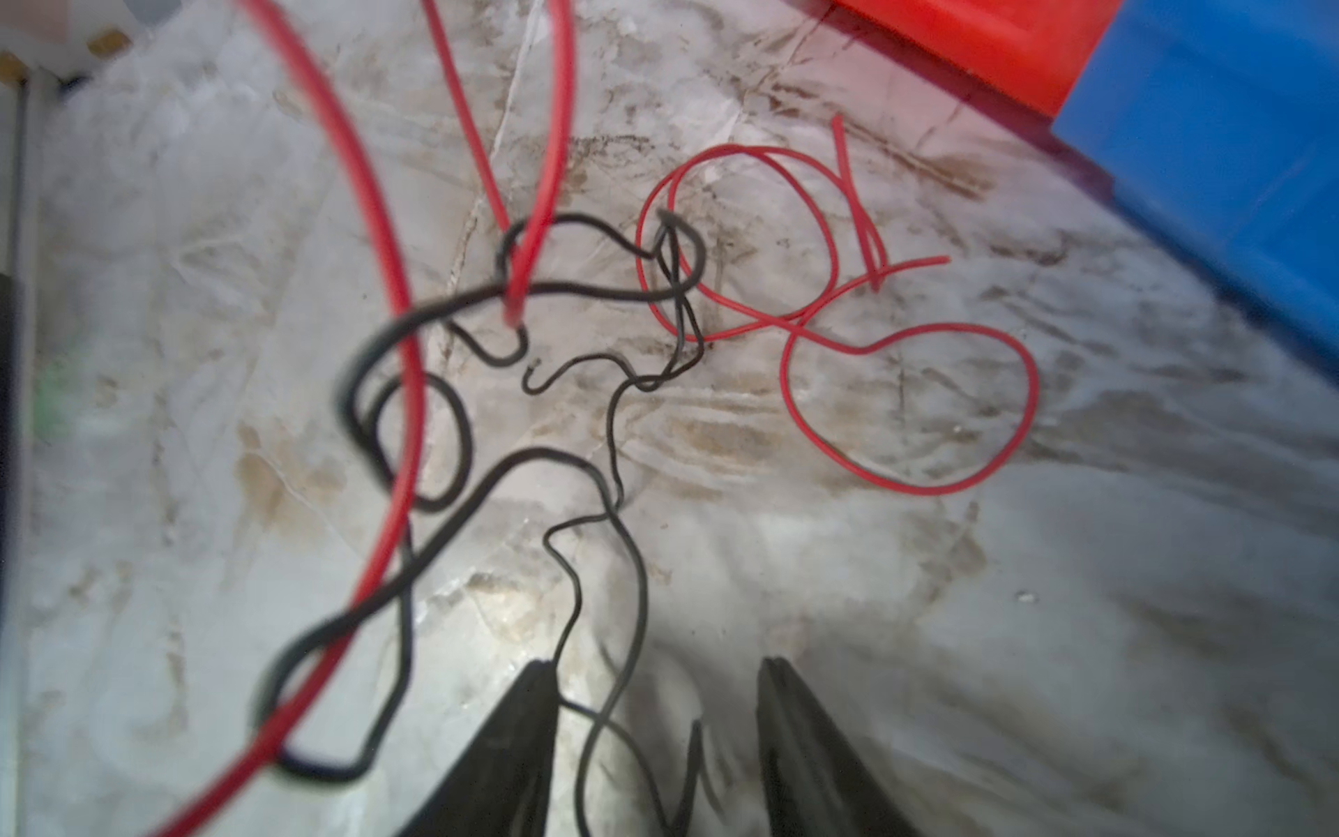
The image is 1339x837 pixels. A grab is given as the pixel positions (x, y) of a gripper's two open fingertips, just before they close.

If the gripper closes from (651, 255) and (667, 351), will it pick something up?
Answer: Yes

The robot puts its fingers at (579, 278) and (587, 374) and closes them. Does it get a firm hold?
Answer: No

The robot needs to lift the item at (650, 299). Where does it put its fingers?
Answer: [[644, 228], [674, 386]]

